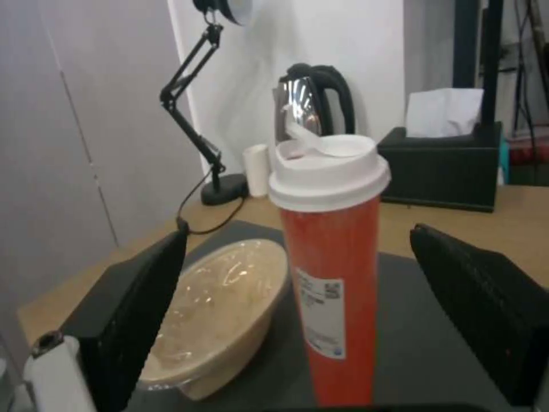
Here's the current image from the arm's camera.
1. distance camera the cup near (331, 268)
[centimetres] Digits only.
19.3
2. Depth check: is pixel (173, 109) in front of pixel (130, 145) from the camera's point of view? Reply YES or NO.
YES
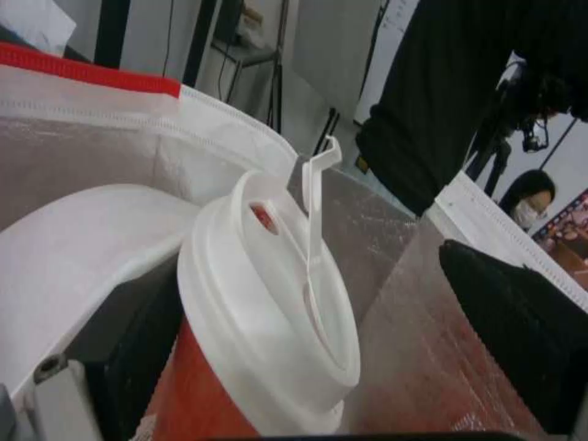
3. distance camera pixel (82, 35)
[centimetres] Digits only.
73.8
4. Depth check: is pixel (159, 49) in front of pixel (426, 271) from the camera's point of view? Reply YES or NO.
NO
